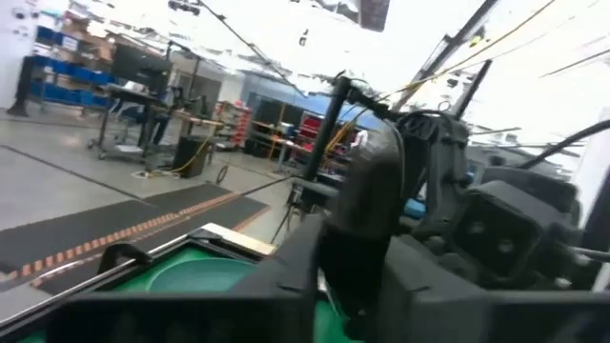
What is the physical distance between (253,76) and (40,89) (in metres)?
2.93

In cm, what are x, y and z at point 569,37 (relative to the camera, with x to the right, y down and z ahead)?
(251.1, -131.2, 293.0)

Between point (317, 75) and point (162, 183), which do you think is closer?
point (162, 183)

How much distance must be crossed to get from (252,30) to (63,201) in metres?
3.46

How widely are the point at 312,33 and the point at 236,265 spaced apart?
14.733 ft

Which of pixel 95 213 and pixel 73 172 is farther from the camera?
pixel 73 172

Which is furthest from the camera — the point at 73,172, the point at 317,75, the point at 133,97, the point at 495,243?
the point at 317,75

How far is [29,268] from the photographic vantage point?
1.62 metres

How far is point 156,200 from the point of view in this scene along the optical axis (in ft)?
9.92

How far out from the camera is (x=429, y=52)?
3.77m

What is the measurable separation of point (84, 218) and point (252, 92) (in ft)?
10.46

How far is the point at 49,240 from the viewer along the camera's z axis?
189.8 cm

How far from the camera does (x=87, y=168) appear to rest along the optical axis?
3.30 m

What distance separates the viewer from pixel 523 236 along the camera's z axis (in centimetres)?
17.9

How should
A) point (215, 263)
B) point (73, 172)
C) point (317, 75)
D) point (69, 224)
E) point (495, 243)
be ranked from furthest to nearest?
point (317, 75)
point (73, 172)
point (69, 224)
point (215, 263)
point (495, 243)

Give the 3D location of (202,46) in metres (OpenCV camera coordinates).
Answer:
(-1.605, -1.957, 4.685)

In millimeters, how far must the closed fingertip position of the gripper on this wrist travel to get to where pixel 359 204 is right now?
29

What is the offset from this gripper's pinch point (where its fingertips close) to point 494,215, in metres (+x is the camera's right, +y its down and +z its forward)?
(0.106, 0.007, 0.081)

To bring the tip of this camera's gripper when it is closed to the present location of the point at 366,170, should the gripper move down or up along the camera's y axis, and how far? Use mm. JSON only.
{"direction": "up", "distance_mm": 20}

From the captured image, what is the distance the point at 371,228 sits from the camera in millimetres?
83

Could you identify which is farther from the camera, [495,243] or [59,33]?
[59,33]

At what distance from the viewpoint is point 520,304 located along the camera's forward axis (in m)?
0.04

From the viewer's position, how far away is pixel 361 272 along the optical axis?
0.282ft

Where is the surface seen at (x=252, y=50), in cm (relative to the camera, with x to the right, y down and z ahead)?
(-86.2, -191.5, 477.1)

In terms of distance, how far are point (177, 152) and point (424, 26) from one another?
331.4 cm

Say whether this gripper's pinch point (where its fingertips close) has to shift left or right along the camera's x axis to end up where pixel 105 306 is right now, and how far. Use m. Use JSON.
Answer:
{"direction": "left", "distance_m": 0.033}

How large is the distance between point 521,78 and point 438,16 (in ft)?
3.69
